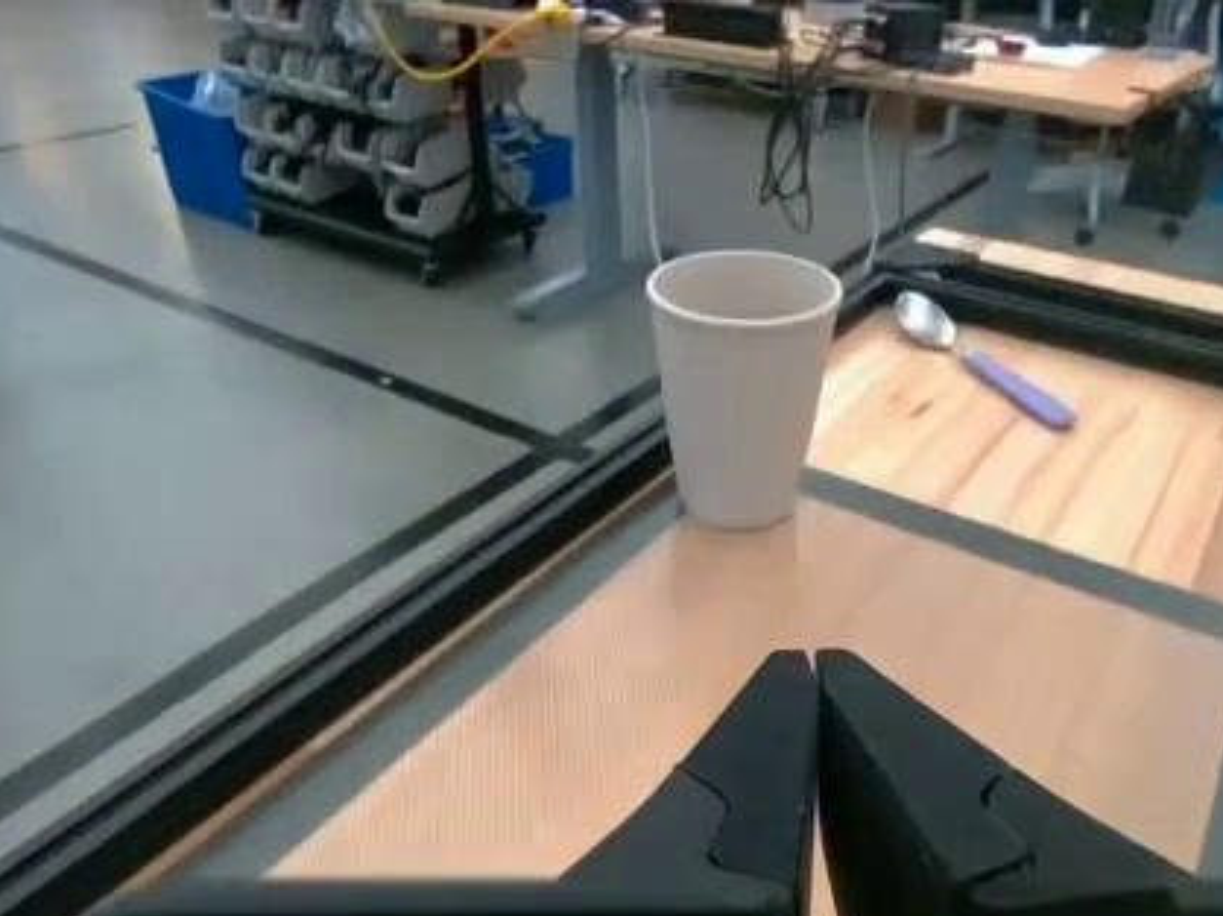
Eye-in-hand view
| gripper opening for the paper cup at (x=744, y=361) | 3 inches |
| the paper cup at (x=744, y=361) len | 5 inches |
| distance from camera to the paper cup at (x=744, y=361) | 15 inches |
